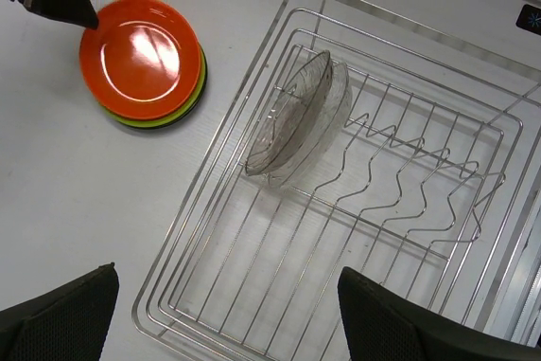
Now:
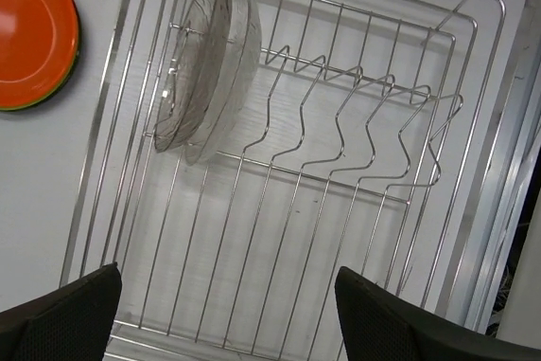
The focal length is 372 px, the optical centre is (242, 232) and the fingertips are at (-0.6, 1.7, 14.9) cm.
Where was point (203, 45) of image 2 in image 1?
[299, 104]
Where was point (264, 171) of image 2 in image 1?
[327, 211]
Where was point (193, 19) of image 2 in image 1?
[296, 84]
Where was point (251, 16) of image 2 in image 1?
[347, 85]
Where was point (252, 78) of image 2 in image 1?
[338, 131]
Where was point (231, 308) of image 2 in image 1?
[277, 324]
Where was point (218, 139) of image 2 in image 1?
[296, 176]
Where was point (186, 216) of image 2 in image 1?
[255, 237]
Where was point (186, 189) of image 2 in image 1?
[259, 214]
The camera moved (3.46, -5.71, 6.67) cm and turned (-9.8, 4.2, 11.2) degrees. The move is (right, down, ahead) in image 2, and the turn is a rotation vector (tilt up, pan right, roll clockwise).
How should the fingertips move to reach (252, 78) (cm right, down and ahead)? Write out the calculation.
Same point in image 1: (338, 131)
Lens distortion: small
Without the rotation = (338, 131) rotated by (9.8, -4.2, -11.2) degrees = (286, 46)
Shift in x = 286 - 252 = 34 px
Pixels from centre = 286 - 242 = 44 px
Depth = (focal length * move right - pixels from centre * move ahead) / shift = (372 * 3.46 - 44 * 6.67) / 34 = (1287.12 - 293.48) / 34 = 993.64 / 34 = 29.2 cm
Right of the camera ≈ 0.8 cm
Down from the camera ≈ -12.3 cm
Offset = (right, down, depth) - fingertips = (0.8, -12.3, 29.2) - (-0.6, 1.7, 14.9) = (1.4, -14.0, 14.3) cm
Is that point where the fingertips would close? no
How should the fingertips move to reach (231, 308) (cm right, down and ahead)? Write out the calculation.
Same point in image 1: (277, 324)
Lens distortion: small
Without the rotation = (277, 324) rotated by (9.8, -4.2, -11.2) degrees = (260, 253)
Shift in y = 253 - 308 = -55 px
Pixels from centre = 253 - 232 = 21 px
Depth = (focal length * move down - pixels from centre * move ahead) / shift = (372 * (-5.71) - 21 * 6.67) / (-55) = (-2124.12 - 140.07) / (-55) = -2264.19 / (-55) = 41.2 cm
Right of the camera = (x - centre x) * depth / focal length = (231 - 242) * 41.2 / 372 = -1.2 cm
Down from the camera = (y - centre y) * depth / focal length = (308 - 232) * 41.2 / 372 = 8.4 cm
Offset = (right, down, depth) - fingertips = (-1.2, 8.4, 41.2) - (-0.6, 1.7, 14.9) = (-0.6, 6.7, 26.3) cm
Is that point where the fingertips would close? no
